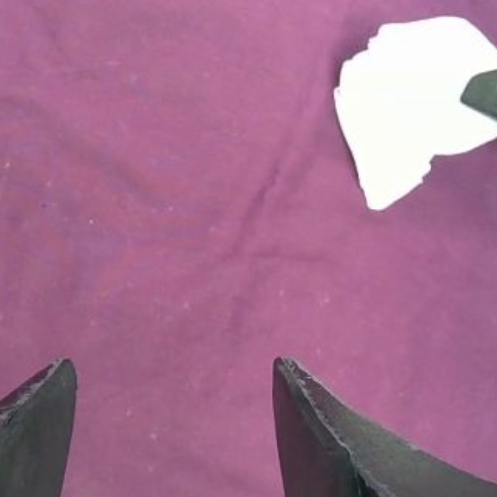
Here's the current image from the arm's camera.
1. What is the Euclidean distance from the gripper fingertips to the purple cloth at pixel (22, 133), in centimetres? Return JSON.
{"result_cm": 14.2}
